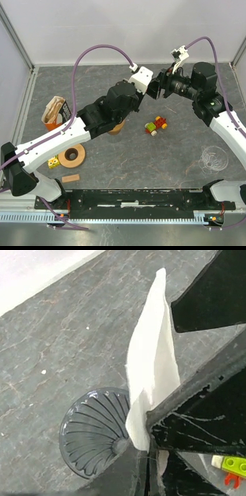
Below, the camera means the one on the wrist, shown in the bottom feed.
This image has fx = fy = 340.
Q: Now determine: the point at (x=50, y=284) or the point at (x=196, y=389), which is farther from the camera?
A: The point at (x=50, y=284)
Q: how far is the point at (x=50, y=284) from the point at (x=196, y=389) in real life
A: 58.0 centimeters
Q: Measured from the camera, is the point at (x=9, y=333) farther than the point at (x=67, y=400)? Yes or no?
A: Yes
